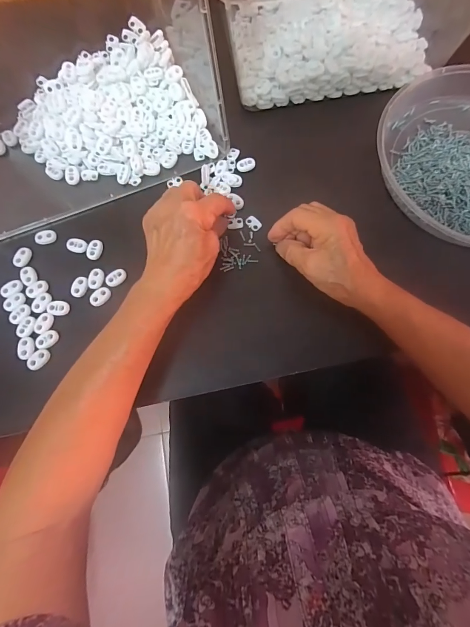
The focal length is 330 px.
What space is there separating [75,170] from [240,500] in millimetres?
416

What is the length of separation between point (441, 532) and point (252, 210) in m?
0.339

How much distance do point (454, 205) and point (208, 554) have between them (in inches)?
17.72

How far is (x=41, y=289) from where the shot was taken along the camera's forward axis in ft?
1.172

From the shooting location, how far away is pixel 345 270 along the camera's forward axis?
0.285 metres

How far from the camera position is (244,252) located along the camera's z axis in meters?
0.358

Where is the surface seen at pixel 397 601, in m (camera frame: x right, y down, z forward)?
(0.103, 0.178, 0.215)

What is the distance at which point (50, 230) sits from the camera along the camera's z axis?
14.63 inches

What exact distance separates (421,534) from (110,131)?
491 millimetres

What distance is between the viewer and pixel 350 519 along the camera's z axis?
28.5cm

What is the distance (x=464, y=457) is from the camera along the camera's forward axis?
0.589 meters

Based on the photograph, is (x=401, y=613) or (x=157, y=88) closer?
(x=401, y=613)

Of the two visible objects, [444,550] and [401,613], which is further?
[444,550]

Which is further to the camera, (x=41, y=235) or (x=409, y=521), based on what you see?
(x=41, y=235)

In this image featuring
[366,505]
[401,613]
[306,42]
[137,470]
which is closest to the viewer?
[401,613]

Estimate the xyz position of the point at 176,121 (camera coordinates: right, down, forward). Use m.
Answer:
(-0.070, -0.233, 0.375)

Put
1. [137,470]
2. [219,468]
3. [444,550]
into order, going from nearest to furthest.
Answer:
[444,550] → [219,468] → [137,470]

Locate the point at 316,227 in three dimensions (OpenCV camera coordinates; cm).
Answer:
(7.6, -8.1, 29.1)

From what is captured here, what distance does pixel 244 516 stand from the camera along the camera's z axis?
35.3 centimetres

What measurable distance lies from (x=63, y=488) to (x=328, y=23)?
535mm

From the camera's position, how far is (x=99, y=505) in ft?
3.275

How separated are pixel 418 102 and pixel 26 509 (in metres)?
0.568

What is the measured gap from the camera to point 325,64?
35.0cm
